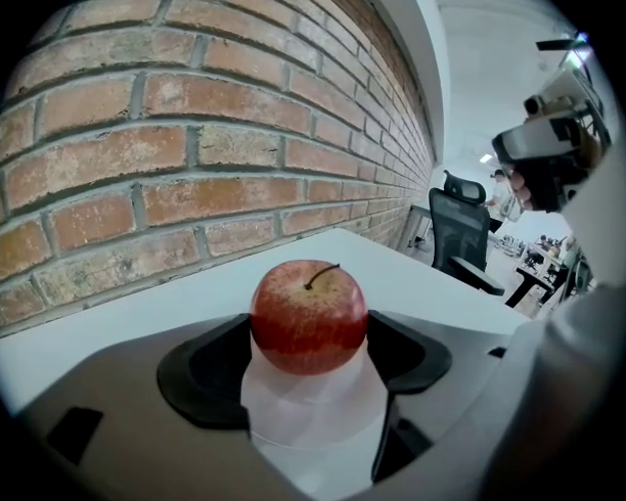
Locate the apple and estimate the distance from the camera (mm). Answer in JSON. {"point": [309, 317], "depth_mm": 84}
